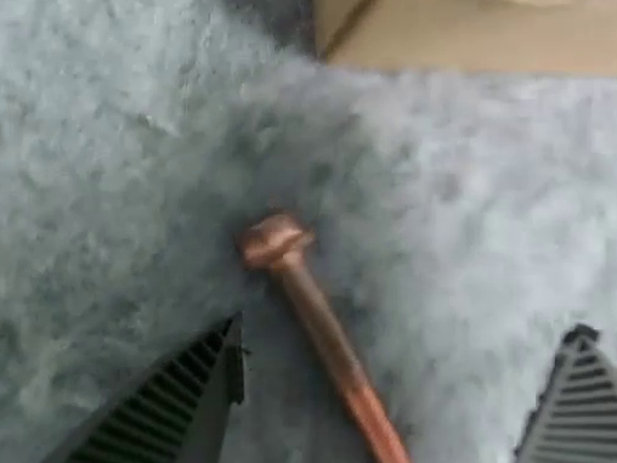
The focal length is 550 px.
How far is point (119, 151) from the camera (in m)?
0.139
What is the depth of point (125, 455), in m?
0.087
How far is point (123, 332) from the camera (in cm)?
13.3
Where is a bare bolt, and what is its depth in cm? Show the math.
Position in the image: (322, 344)
Opposite edges: (260, 221), (399, 435)
Size in pixels = sqrt((399 - 260)^2 + (435 - 221)^2) = 255 px
True size: about 6.8 cm
Distance from the camera = focal length * true size / size in pixels = 550 * 6.8 / 255 = 14.7 cm
